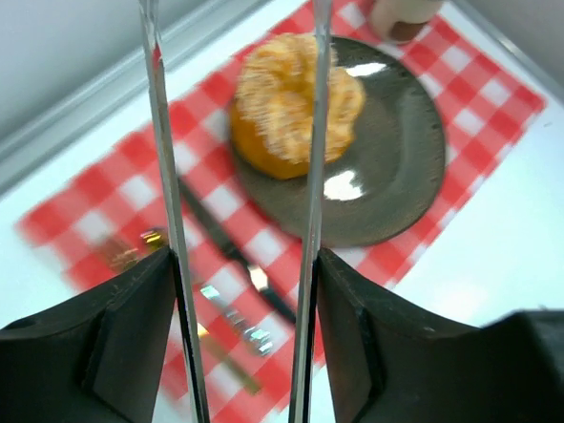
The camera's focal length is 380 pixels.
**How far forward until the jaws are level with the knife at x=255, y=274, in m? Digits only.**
0.109

